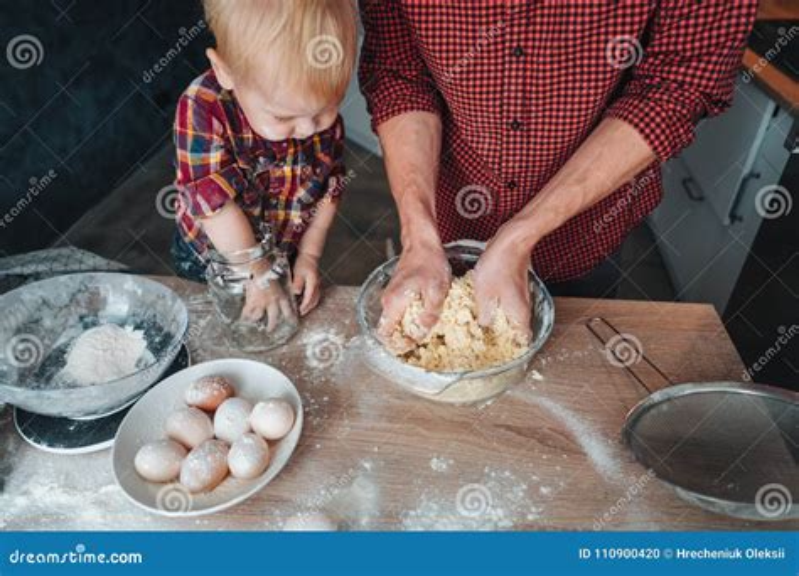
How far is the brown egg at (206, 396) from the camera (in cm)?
96.3
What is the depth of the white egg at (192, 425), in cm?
92.3
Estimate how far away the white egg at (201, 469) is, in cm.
86.4
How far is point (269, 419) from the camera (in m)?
0.915
